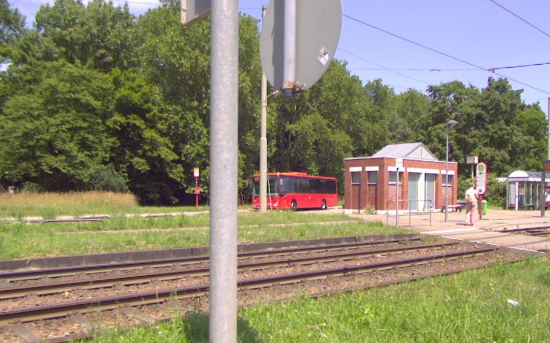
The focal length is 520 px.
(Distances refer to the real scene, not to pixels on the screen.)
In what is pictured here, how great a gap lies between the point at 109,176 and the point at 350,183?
2005 centimetres

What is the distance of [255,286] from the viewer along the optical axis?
7993 mm

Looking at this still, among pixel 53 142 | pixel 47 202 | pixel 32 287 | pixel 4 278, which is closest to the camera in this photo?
pixel 32 287

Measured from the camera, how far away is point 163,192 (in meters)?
51.6

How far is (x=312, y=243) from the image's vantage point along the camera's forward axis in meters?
13.4

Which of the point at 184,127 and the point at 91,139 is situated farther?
the point at 184,127

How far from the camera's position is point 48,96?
1664 inches

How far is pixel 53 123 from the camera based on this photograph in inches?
1622

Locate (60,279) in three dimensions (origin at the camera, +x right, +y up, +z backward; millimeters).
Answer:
(-3202, -1544, -7594)

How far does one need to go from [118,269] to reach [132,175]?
3885 cm

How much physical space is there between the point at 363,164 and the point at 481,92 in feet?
132

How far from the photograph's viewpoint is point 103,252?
1038 centimetres

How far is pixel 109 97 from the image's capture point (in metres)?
45.2

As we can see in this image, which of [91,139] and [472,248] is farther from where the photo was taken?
[91,139]

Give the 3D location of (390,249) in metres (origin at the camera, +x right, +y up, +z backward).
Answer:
(2.89, -1.91, -13.04)

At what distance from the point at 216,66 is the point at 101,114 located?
4785cm

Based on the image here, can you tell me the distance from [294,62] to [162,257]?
28.0 ft

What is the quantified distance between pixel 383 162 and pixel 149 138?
23.0 metres

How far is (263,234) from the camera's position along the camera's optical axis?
45.6 ft

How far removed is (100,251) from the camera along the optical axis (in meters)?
10.3

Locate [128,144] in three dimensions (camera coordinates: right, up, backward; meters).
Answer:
(-13.93, 2.41, -49.12)

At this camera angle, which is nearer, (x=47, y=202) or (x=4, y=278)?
(x=4, y=278)

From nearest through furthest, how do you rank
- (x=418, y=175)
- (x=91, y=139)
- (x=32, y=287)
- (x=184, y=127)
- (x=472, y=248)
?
(x=32, y=287)
(x=472, y=248)
(x=418, y=175)
(x=91, y=139)
(x=184, y=127)
